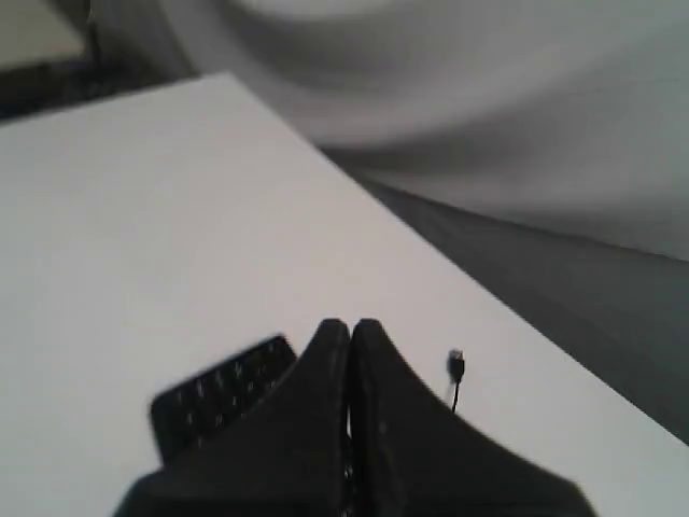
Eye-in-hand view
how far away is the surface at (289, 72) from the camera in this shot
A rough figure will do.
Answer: 100 cm
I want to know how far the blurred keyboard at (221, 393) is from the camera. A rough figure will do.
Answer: 50 cm
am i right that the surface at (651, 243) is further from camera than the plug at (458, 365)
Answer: Yes
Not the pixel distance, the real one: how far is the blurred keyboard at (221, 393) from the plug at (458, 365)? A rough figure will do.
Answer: 24 cm
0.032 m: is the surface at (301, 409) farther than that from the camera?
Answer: Yes
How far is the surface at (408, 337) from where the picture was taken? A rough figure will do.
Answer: 58 cm
